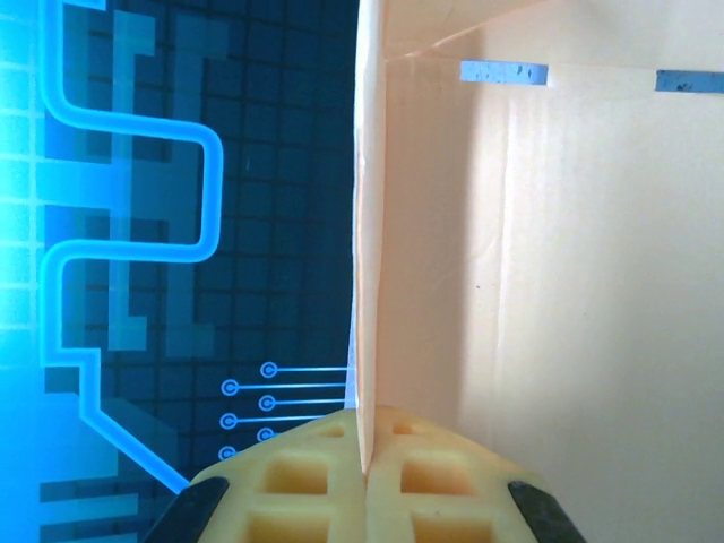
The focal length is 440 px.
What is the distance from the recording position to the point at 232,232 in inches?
17.18

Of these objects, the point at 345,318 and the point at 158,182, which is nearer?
the point at 158,182

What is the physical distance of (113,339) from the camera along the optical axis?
1.374 ft

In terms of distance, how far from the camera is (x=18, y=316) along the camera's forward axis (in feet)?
1.29

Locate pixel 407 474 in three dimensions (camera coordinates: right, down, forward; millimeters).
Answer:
(7, 33, 70)

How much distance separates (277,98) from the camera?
43.2cm

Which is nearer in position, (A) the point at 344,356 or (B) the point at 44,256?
(B) the point at 44,256

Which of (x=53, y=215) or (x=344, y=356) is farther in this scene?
(x=344, y=356)

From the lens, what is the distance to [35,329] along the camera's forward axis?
399 mm

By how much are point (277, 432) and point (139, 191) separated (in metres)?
0.28

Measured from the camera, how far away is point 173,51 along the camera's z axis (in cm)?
40.1

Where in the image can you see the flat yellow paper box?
(543, 283)

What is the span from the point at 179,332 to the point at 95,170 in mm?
168

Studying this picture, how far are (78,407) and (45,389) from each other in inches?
1.30

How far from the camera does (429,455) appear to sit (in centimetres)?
7.1

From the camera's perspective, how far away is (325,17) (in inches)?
17.05

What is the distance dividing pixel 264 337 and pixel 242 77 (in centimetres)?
25.8

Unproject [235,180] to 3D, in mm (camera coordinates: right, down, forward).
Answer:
(-124, -89, 431)
